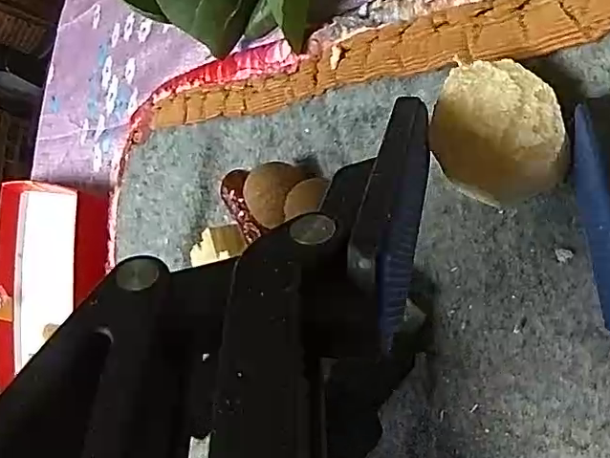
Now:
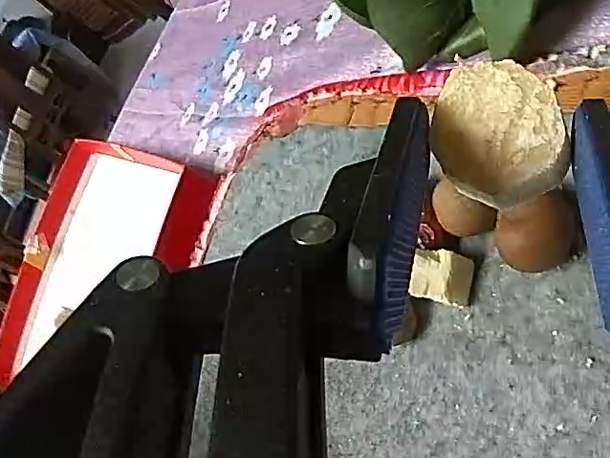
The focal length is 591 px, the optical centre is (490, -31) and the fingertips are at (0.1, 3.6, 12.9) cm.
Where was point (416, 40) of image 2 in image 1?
[213, 25]
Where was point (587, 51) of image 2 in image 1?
[366, 8]
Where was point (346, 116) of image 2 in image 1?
[182, 113]
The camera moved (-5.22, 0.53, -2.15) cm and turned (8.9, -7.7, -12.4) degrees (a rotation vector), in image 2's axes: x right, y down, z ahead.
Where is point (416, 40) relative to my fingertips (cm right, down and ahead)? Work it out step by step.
Match in image 1: (213, 25)
Lens distortion: too large to triangulate
Depth ≈ 23.7 cm
Right of the camera = (x − centre x) × depth ÷ focal length = (416 − 490) × 23.7 ÷ 591 = -3.0 cm
Down from the camera = (y − centre y) × depth ÷ focal length = (40 − (-31)) × 23.7 ÷ 591 = 2.8 cm
Offset = (right, down, depth) − fingertips = (-3.0, 2.8, 23.7) − (0.1, 3.6, 12.9) = (-3.1, -0.8, 10.8) cm
Is that point where the fingertips would close? no
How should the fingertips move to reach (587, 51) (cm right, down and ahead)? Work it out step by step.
Match in image 1: (366, 8)
Lens distortion: small
Corrected for the turn = (366, 8) rotated by (-8.9, 7.7, 12.4) degrees = (430, 80)
Shift in x = 430 − 587 = -157 px
Pixels from centre = 430 − 490 = -60 px
Depth = (focal length × move right − pixels from centre × move ahead) ÷ shift = (591 × (-5.22) − (-60) × (-2.15)) ÷ (-157) = (-3085.02 − 129) ÷ (-157) = -3214.02 ÷ (-157) = 20.5 cm
Right of the camera = (x − centre x) × depth ÷ focal length = (587 − 490) × 20.5 ÷ 591 = 3.4 cm
Down from the camera = (y − centre y) × depth ÷ focal length = (51 − (-31)) × 20.5 ÷ 591 = 2.8 cm
Offset = (right, down, depth) − fingertips = (3.4, 2.8, 20.5) − (0.1, 3.6, 12.9) = (3.3, -0.8, 7.6) cm
Is that point where the fingertips would close? no
